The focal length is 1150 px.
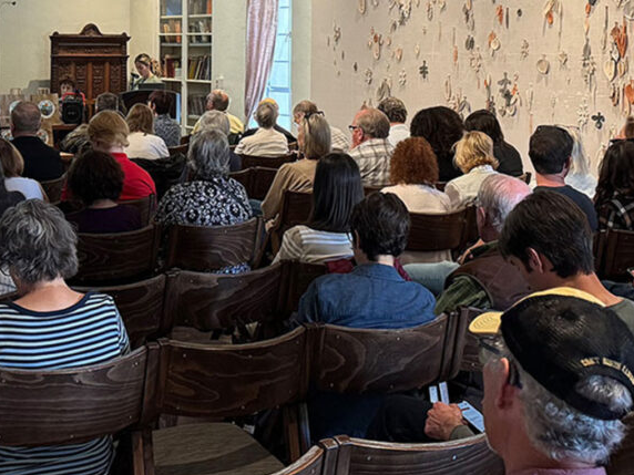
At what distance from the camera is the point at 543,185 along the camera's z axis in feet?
17.0

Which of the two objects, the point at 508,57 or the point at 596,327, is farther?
the point at 508,57

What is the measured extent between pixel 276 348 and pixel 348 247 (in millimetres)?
1679

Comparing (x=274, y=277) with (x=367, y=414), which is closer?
(x=367, y=414)

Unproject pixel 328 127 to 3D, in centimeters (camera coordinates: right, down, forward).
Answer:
(6, -60, 630)

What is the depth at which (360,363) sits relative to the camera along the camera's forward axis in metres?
3.06

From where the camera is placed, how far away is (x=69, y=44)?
50.2 feet

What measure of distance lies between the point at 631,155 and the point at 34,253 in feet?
10.3

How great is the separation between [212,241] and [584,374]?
3.55m

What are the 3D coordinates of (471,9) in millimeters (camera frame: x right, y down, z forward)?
(1310, -1937, 9741)

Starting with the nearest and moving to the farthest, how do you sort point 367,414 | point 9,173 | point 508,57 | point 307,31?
point 367,414
point 9,173
point 508,57
point 307,31

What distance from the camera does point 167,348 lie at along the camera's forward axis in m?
2.74

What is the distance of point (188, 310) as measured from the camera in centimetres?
389

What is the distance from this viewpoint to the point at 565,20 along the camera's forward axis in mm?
8730

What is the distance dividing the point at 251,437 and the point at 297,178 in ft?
9.93

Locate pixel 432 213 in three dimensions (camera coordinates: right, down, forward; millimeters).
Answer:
(524, -112, 5243)

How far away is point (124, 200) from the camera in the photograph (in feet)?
18.6

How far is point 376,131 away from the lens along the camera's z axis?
704cm

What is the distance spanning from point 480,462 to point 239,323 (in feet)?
6.32

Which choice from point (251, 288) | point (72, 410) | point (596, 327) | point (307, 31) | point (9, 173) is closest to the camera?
point (596, 327)

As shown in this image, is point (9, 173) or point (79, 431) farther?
point (9, 173)

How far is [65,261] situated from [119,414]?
18.2 inches

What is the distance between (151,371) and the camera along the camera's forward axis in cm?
274
